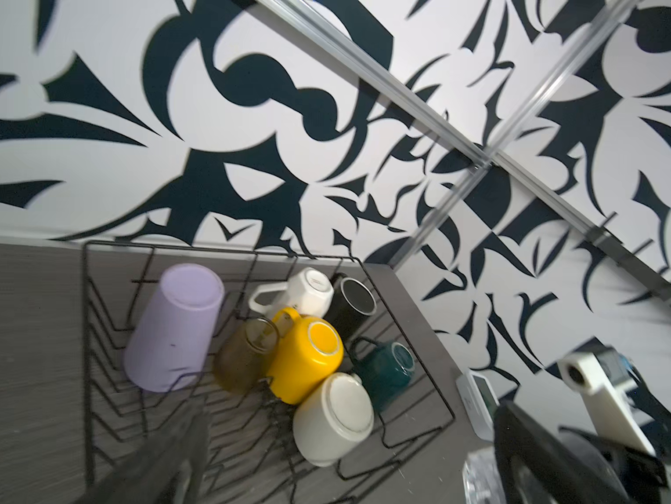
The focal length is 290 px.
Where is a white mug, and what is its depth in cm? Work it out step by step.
Location: (333, 418)
Opposite edges: (297, 446), (366, 392)
Span in the image = sqrt((366 - 297)^2 + (446 - 392)^2) = 88 px
Actual span: about 11.1 cm
Depth = focal length * actual span / span in the image = 290 * 11.1 / 88 = 36.6 cm
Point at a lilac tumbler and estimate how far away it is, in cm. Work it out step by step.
Location: (166, 350)
Opposite edges: (148, 390), (208, 268)
Span in the image = sqrt((208 - 148)^2 + (390 - 268)^2) = 136 px
Actual span: about 14.8 cm
Depth = focal length * actual span / span in the image = 290 * 14.8 / 136 = 31.6 cm
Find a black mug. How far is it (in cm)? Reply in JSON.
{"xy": [353, 301], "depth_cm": 51.9}
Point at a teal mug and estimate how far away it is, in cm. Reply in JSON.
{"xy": [385, 367], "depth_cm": 45.1}
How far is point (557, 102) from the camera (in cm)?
75.6
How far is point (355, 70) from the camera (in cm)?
46.1
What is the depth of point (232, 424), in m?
0.39
